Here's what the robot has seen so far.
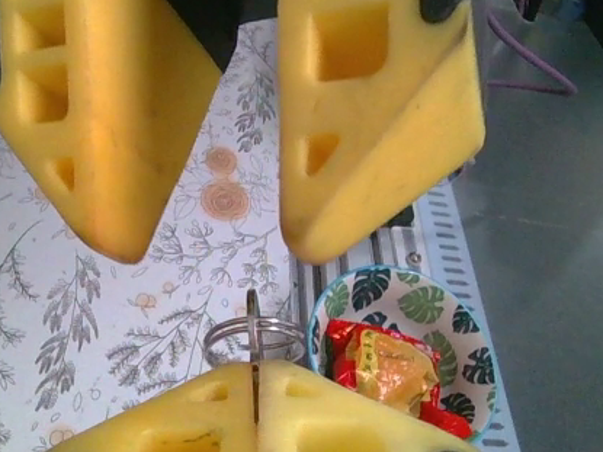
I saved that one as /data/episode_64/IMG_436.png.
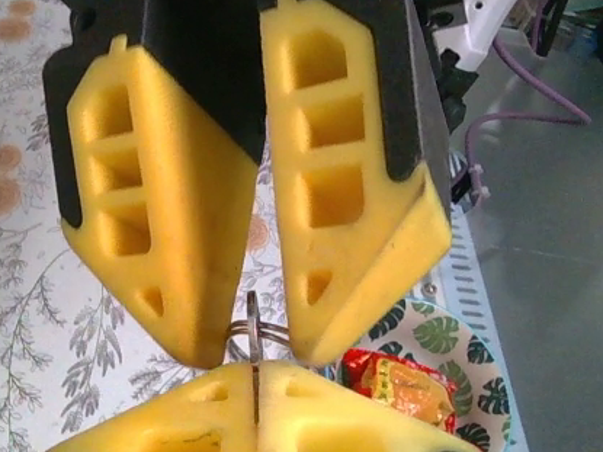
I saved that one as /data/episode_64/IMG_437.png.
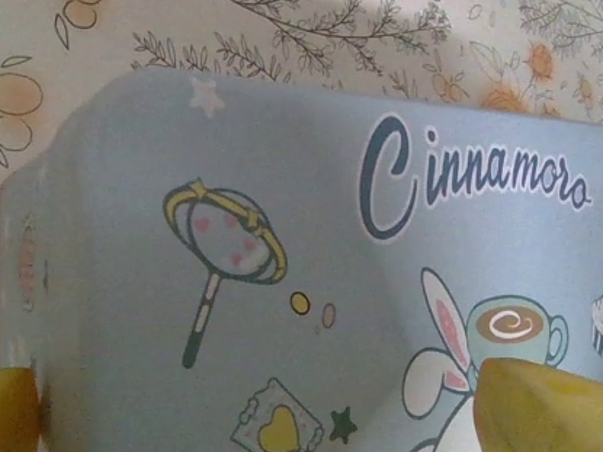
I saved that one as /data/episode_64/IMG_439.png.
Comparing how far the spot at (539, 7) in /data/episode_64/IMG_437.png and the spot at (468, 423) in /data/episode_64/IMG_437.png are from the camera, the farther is the spot at (539, 7) in /data/episode_64/IMG_437.png.
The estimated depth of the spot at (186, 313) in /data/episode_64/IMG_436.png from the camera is 0.392 m.
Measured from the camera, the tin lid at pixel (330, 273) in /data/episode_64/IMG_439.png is 0.096 m away.
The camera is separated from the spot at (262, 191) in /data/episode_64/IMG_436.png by 0.467 m.
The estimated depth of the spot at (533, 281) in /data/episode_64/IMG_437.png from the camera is 0.519 m.
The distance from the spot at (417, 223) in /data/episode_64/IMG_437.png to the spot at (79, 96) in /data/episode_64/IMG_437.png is 0.071 m.
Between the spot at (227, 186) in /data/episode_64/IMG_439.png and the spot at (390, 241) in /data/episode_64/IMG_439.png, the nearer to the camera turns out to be the spot at (227, 186) in /data/episode_64/IMG_439.png.
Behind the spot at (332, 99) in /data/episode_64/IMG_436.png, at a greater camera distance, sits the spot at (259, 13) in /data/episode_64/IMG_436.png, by 0.068 m.
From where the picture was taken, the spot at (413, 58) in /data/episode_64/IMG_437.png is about 0.090 m away.
